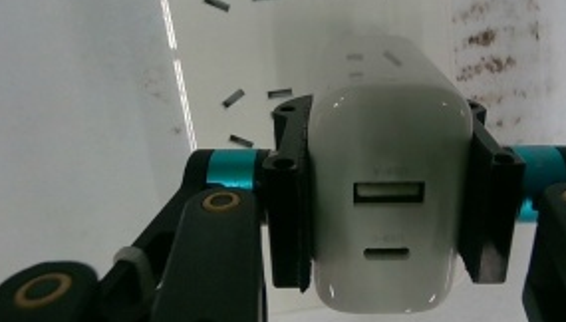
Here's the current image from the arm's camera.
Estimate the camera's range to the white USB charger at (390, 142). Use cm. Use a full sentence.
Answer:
Looking through the camera, the white USB charger at (390, 142) is about 8.0 cm away.
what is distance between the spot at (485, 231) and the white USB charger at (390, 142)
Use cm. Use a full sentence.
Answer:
The spot at (485, 231) and the white USB charger at (390, 142) sit about 2.5 cm from each other.
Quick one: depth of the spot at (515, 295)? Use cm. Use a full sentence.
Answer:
The spot at (515, 295) is at a depth of 18.1 cm.
